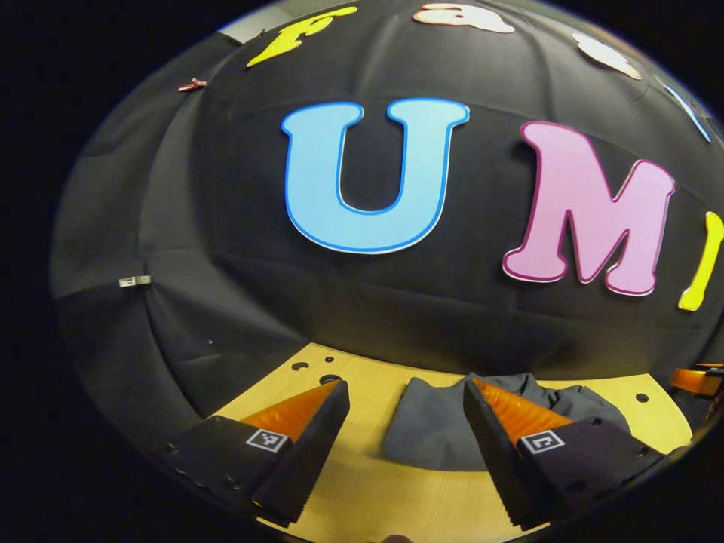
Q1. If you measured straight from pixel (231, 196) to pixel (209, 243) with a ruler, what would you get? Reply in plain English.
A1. My estimate is 178 millimetres.

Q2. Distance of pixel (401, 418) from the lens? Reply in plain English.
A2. 366 millimetres or so.

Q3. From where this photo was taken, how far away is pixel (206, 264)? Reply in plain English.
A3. I'd estimate 583 millimetres.

